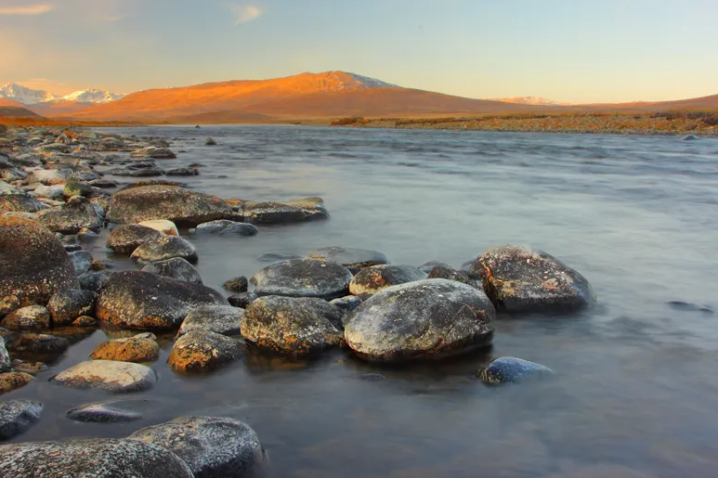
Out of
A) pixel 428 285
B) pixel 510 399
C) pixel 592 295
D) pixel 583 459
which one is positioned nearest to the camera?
pixel 583 459

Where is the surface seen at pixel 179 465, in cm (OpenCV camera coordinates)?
(-73, 92, 247)

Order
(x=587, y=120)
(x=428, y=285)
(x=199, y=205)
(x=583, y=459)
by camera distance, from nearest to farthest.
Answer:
1. (x=583, y=459)
2. (x=428, y=285)
3. (x=199, y=205)
4. (x=587, y=120)

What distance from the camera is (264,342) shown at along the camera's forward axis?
14.7 feet

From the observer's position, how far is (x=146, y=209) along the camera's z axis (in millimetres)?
9227

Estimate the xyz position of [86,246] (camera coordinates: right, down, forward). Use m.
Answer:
(-3.49, 0.09, 7.76)

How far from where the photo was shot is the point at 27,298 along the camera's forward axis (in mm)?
5107

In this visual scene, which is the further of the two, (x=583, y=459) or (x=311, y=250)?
(x=311, y=250)

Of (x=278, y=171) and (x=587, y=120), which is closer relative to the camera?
(x=278, y=171)

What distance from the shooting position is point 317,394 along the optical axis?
3.86 meters

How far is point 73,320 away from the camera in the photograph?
502 cm

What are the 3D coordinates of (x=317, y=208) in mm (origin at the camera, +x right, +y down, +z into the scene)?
(-723, -531, 10447)

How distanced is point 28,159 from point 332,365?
1778 cm

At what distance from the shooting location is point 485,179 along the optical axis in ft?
59.0

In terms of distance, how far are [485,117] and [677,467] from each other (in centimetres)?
6975

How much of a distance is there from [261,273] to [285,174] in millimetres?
12736

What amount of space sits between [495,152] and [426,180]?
12.6 m

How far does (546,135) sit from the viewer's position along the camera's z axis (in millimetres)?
45513

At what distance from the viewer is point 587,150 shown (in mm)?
29249

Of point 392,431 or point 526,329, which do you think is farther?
point 526,329

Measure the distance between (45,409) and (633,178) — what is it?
701 inches

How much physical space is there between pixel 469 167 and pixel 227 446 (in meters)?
20.0

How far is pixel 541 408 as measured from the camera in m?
3.66
